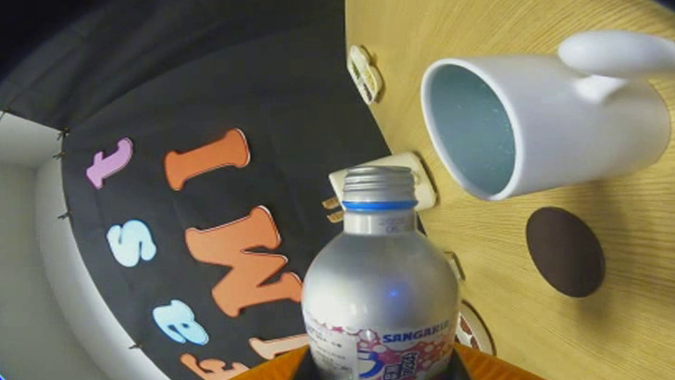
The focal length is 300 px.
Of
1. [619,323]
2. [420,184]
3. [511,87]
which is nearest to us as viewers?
[511,87]

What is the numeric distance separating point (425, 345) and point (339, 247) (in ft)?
0.17

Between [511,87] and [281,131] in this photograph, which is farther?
[281,131]

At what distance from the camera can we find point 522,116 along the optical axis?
0.278 ft

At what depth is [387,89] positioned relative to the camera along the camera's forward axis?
52.7 cm

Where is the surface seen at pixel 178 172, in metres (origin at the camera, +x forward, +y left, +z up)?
(0.879, 0.508, 0.083)

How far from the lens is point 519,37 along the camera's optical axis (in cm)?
16.5

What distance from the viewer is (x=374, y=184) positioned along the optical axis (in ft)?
0.35

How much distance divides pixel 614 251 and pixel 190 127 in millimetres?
1021

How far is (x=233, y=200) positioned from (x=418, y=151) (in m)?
0.59

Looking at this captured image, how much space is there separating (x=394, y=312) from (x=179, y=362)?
1.29 metres

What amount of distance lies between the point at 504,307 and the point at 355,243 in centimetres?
39.3

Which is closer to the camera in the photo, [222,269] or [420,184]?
[420,184]

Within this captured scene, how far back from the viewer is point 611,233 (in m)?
0.14

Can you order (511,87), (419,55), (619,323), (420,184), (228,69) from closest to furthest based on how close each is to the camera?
(511,87) → (619,323) → (419,55) → (420,184) → (228,69)

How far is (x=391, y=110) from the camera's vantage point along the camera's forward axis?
563 mm

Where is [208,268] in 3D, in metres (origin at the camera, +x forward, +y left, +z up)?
(0.893, 0.424, -0.271)

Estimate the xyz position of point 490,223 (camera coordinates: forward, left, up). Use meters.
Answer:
(0.345, -0.191, -0.043)

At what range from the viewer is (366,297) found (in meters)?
0.09

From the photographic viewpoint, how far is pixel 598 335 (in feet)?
0.52

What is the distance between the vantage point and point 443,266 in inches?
4.16

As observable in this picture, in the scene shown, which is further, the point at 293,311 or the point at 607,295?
the point at 293,311

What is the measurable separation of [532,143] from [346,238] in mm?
79
